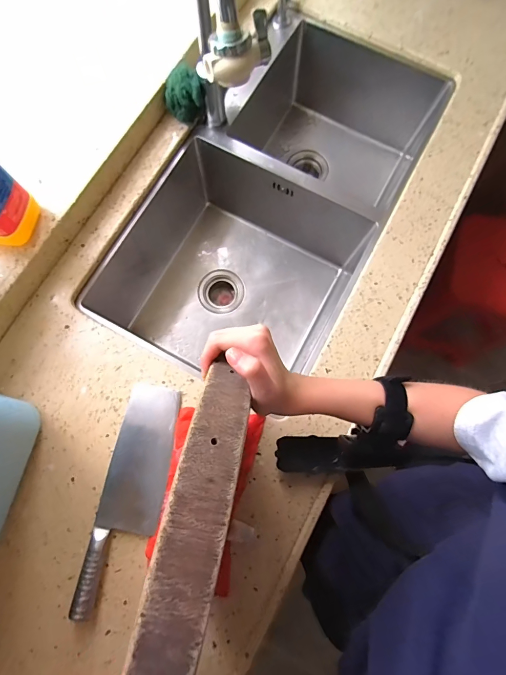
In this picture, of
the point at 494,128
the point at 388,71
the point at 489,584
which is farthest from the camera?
the point at 388,71

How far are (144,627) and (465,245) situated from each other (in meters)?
1.129

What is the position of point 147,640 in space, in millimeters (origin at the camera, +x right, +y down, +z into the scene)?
(-59, 169, 194)

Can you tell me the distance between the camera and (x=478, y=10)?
75.2cm

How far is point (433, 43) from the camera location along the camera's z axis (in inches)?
29.00

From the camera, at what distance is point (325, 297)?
0.852 meters

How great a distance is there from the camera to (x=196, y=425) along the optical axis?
0.806 feet

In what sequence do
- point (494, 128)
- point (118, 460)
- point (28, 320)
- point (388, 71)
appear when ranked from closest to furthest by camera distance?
point (118, 460) < point (28, 320) < point (494, 128) < point (388, 71)

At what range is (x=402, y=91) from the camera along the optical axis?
0.810 meters

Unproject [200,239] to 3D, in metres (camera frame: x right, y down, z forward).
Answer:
(-0.132, -0.247, 0.879)

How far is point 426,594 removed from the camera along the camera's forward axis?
27.0 centimetres

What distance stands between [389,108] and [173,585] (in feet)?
3.416

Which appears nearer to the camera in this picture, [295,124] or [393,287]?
[393,287]

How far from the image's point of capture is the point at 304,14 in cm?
77.2

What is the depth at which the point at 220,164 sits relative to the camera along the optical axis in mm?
729

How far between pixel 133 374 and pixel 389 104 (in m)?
0.868

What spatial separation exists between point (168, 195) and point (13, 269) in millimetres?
389

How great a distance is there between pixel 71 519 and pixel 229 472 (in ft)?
1.442

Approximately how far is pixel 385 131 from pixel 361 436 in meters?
0.878

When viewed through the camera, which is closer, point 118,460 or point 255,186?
point 118,460

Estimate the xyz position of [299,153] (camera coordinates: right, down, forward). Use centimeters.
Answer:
(12.2, -48.4, 91.6)

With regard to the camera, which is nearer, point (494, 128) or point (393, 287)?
point (393, 287)

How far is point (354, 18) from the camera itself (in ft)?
2.458
